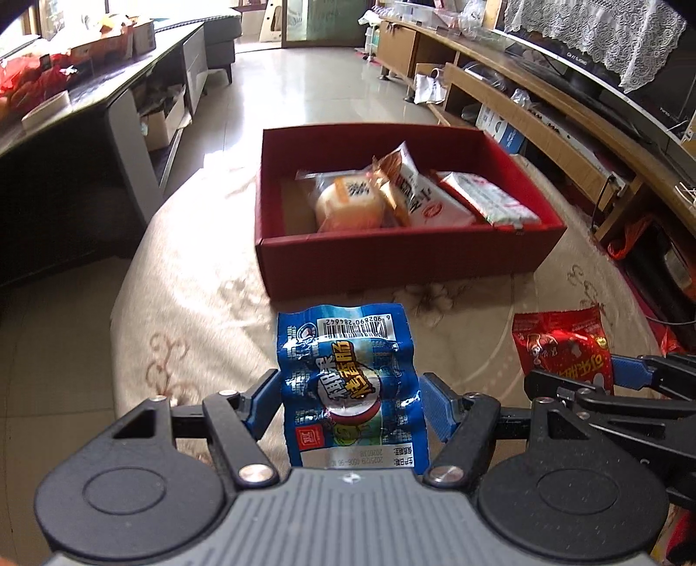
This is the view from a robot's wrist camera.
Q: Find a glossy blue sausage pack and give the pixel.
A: x=348, y=383
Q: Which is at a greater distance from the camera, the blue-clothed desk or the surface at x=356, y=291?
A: Blue-clothed desk not visible.
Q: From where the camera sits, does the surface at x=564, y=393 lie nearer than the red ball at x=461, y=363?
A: No red ball visible.
